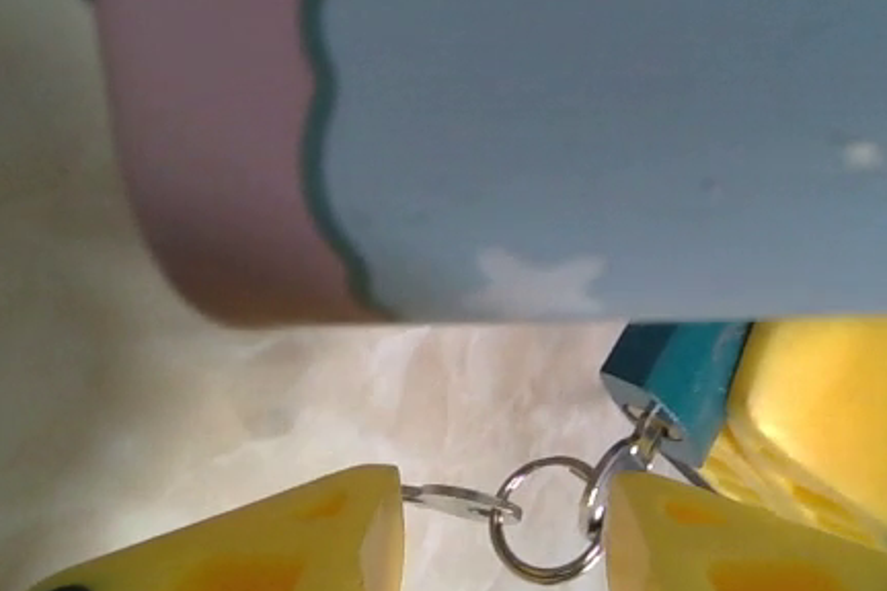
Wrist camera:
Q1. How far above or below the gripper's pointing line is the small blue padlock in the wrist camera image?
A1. Up 1.2 cm

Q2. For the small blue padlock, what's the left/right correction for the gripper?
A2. Right 2.1 cm

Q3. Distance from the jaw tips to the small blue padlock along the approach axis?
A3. Approx. 1.1 cm

